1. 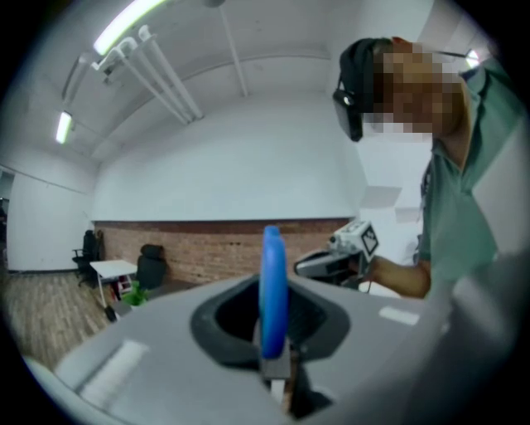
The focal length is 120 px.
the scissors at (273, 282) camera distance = 7.6 centimeters
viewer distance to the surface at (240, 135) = 114.1 centimeters
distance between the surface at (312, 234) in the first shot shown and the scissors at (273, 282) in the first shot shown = 108.2 centimeters
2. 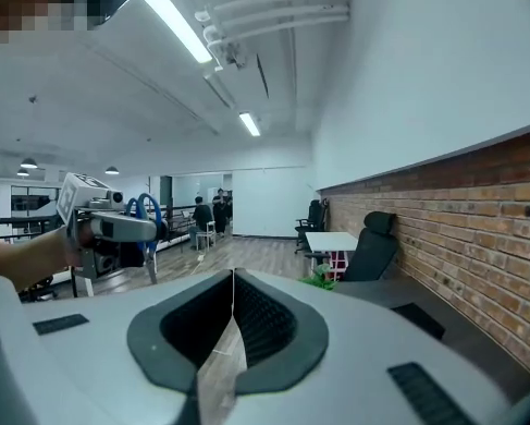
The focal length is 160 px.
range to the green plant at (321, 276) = 69.1 centimeters
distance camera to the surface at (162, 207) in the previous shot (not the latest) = 113.0 centimeters
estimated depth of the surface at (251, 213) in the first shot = 101.4 centimeters
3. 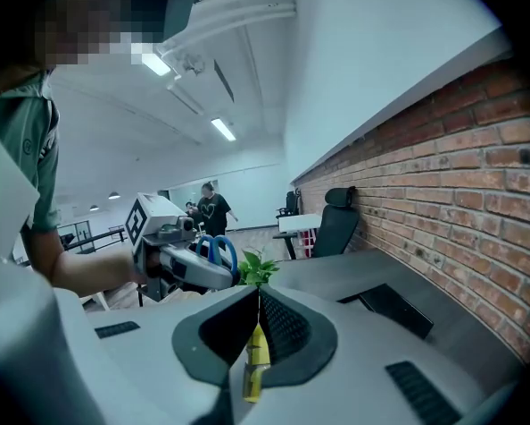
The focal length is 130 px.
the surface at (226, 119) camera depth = 256.5 centimeters
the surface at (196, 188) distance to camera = 415.1 centimeters
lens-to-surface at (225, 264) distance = 17.0 centimeters
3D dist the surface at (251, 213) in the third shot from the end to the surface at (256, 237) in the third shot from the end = 24.2 centimeters
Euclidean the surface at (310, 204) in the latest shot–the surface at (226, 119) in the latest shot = 247.8 centimeters
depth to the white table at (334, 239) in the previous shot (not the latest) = 192.6 centimeters
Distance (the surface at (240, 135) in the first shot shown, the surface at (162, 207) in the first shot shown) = 112.4 centimeters
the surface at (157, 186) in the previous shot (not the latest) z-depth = 402.4 centimeters
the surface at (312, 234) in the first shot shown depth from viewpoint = 106.7 centimeters
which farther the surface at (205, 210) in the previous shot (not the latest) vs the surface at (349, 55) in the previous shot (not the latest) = The surface at (205, 210) in the previous shot (not the latest)
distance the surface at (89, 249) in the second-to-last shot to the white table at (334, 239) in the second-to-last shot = 207.9 centimeters
